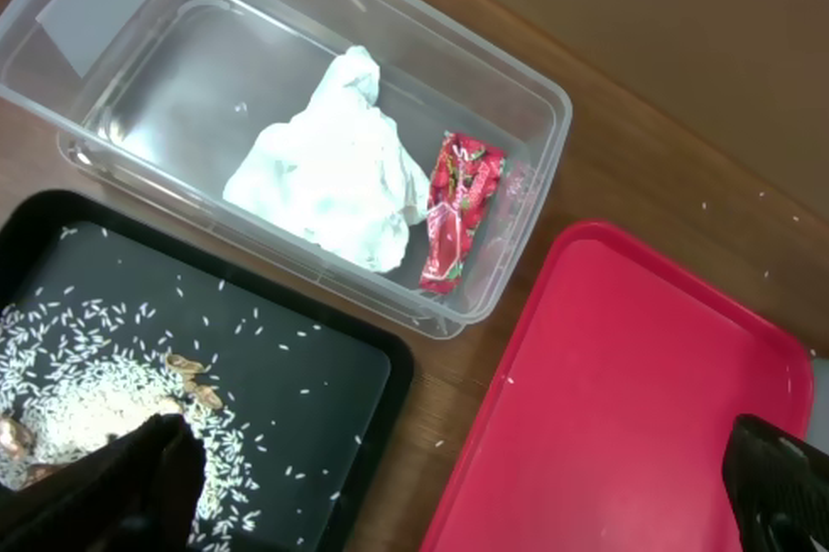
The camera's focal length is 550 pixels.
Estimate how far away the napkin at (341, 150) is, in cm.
41.0
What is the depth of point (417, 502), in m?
0.403
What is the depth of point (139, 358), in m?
0.366
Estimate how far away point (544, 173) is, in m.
0.379
